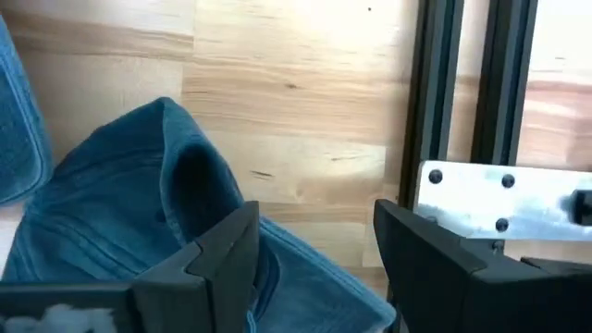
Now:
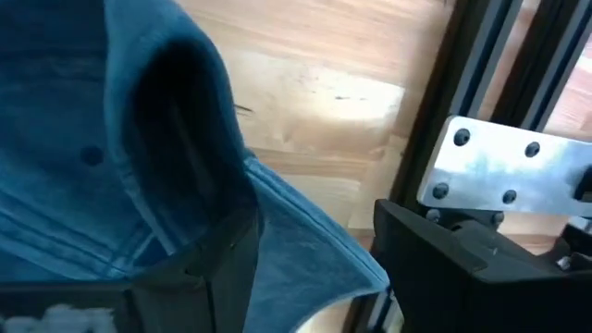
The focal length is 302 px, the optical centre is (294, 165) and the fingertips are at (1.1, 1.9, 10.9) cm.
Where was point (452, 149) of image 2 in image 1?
[430, 187]
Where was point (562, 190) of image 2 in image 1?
[559, 215]
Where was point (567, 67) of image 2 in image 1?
[516, 110]
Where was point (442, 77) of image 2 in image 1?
[412, 133]
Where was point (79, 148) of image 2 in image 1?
[154, 212]
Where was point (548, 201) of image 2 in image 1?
[547, 226]
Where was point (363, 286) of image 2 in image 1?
[376, 319]
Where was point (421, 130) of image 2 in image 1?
[406, 177]
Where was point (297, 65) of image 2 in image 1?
[300, 140]
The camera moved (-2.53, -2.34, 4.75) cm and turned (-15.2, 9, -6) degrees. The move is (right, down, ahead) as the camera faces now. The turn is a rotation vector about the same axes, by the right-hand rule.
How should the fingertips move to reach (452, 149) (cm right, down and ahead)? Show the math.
Match in image 1: (430, 187)
Lens distortion: small
With the camera's turn undone = (430, 187) rotated by (15.2, -9, 6) degrees = (378, 118)
Shift in x = 378 - 452 = -74 px
Pixels from centre = 378 - 294 = 84 px
Depth = (focal length × move right - pixels from centre × move ahead) / shift = (302 × (-2.53) - 84 × 4.75) / (-74) = (-764.06 - 399) / (-74) = -1163.06 / (-74) = 15.7 cm
Right of the camera = (x - centre x) × depth / focal length = (452 - 294) × 15.7 / 302 = 8.2 cm
Down from the camera = (y - centre y) × depth / focal length = (149 - 165) × 15.7 / 302 = -0.8 cm
Offset = (right, down, depth) - fingertips = (8.2, -0.8, 15.7) - (1.1, 1.9, 10.9) = (7.1, -2.7, 4.8) cm
Between the fingers? no
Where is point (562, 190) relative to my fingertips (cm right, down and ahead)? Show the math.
Match in image 1: (559, 215)
Lens distortion: small
With the camera's turn undone = (559, 215) rotated by (15.2, -9, 6) degrees = (479, 155)
Shift in x = 479 - 562 = -83 px
Pixels from centre = 479 - 294 = 185 px
Depth = (focal length × move right - pixels from centre × move ahead) / shift = (302 × (-2.53) - 185 × 4.75) / (-83) = (-764.06 - 878.75) / (-83) = -1642.81 / (-83) = 19.8 cm
Right of the camera ≈ 17.9 cm
Down from the camera ≈ 1.7 cm
Offset = (right, down, depth) - fingertips = (17.9, 1.7, 19.8) - (1.1, 1.9, 10.9) = (16.8, -0.2, 8.9) cm
Between the fingers? no
